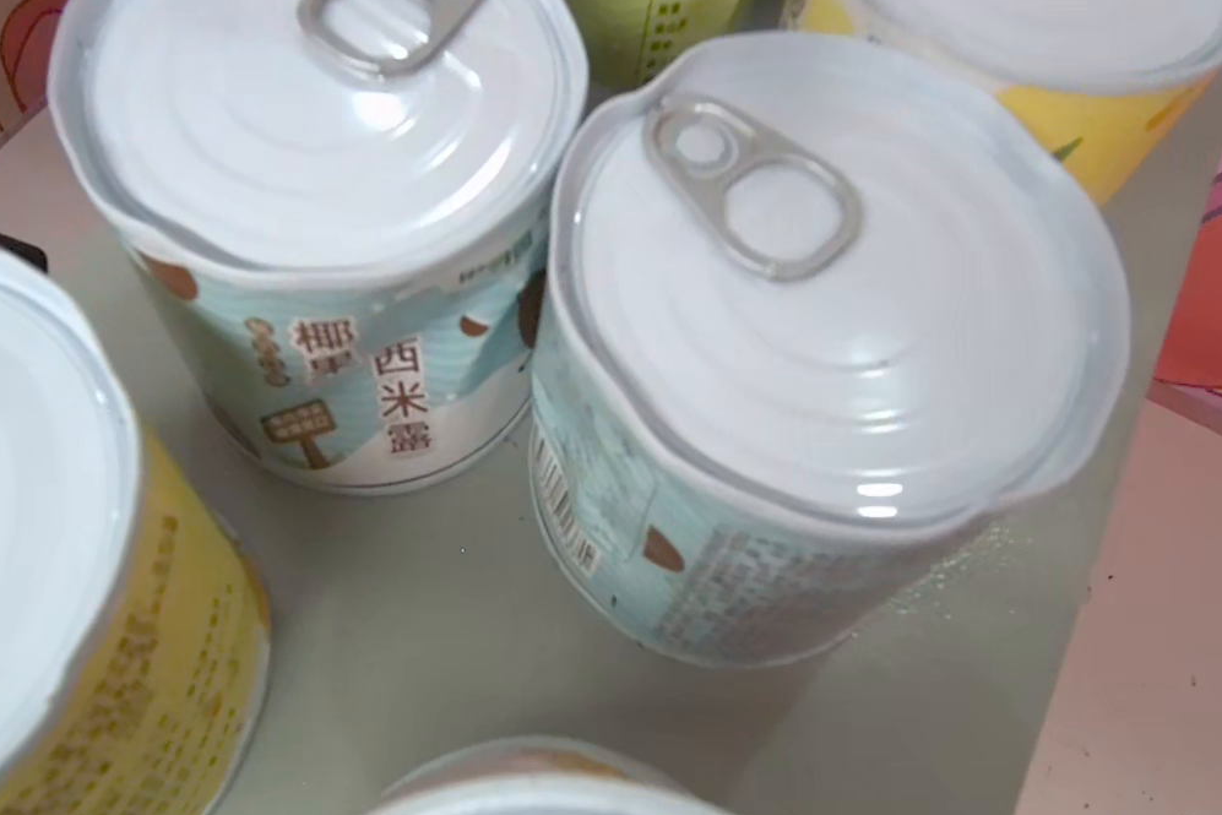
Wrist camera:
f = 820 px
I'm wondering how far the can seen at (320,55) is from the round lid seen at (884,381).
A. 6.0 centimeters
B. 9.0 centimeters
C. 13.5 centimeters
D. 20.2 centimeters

B.

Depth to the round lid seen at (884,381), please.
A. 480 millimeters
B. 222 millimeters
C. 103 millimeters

C.

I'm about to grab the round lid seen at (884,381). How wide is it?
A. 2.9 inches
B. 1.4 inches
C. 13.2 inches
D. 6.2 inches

A.

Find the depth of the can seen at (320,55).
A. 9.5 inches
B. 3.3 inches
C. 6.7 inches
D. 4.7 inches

D.

